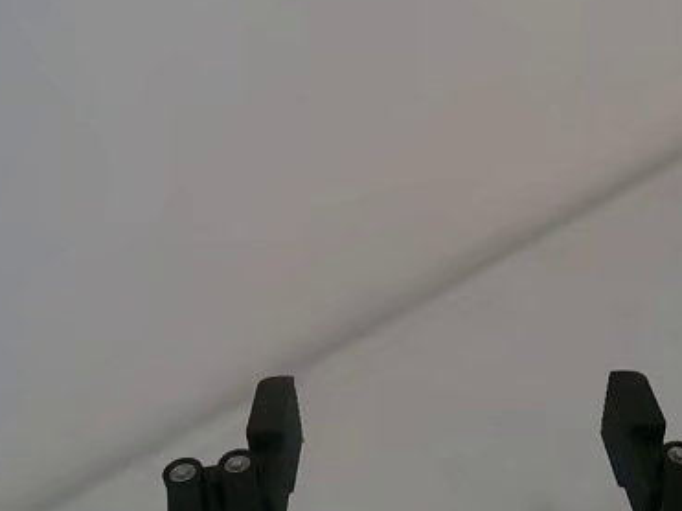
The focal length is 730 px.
In terms of depth, which comes first from the camera: pixel [96, 138] or pixel [329, 355]?
Pixel [96, 138].
What's the spatial distance between pixel [335, 107] and pixel [96, 138] in mm?
About 96 millimetres.
How far do you reckon pixel [679, 475] is from pixel [309, 295] in mm?
About 221 millimetres.
I need to know: is pixel [394, 372] nearer the camera than pixel [679, 475] is? True or false?
False.
what depth is pixel [322, 193] at
Report lengths in mm.
About 319 millimetres.
Give the depth of pixel [335, 107] relative to the camera. Report lengths in mm.
About 307 millimetres.
Judging from the image, how far is pixel [322, 193] from pixel [329, 355] in mm?
About 75 millimetres.
Tell me the distance between the camera and pixel [309, 295]. Report lengths in mm.
About 334 millimetres.
